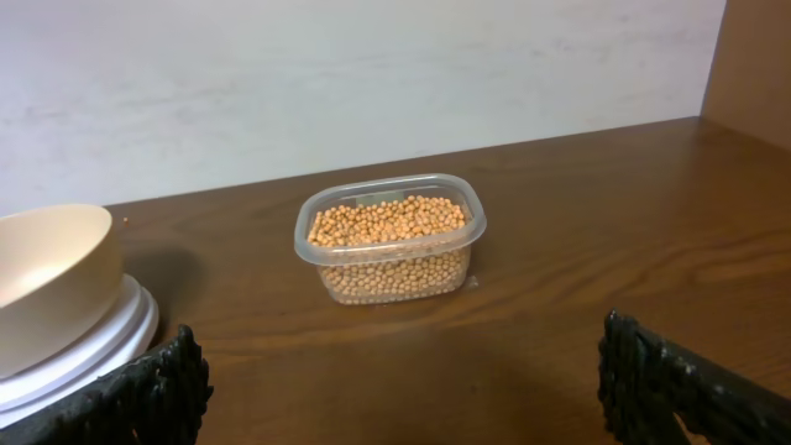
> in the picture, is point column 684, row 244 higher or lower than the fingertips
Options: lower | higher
higher
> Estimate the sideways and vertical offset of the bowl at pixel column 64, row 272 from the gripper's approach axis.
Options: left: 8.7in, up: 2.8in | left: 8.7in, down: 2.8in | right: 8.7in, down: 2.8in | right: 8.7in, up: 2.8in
left: 8.7in, down: 2.8in
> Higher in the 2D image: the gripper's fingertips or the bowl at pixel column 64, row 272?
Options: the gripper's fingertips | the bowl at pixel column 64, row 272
the bowl at pixel column 64, row 272
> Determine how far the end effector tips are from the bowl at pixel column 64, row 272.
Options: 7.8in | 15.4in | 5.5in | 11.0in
11.0in
